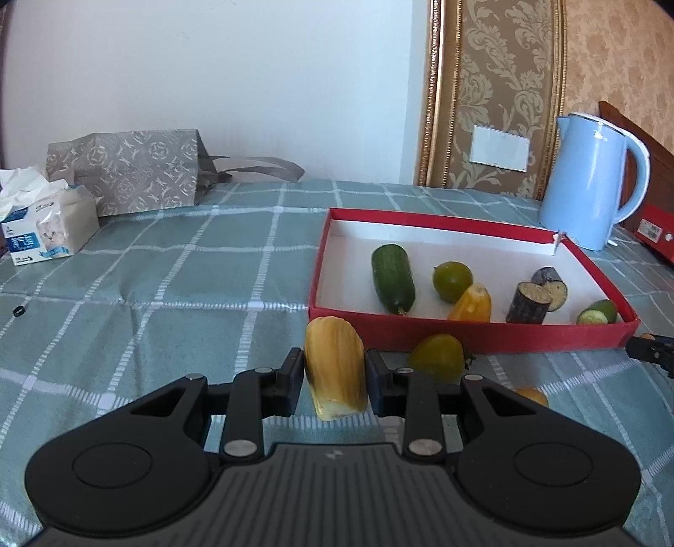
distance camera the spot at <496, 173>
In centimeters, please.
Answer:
approx. 66.9 cm
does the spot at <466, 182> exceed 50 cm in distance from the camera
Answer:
yes
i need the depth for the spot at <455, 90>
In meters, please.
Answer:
approx. 0.553 m
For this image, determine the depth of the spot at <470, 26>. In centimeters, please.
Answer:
approx. 47.5 cm
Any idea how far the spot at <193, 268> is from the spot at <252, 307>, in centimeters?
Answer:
approx. 9.4 cm
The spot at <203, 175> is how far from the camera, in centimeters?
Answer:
approx. 47.2 cm
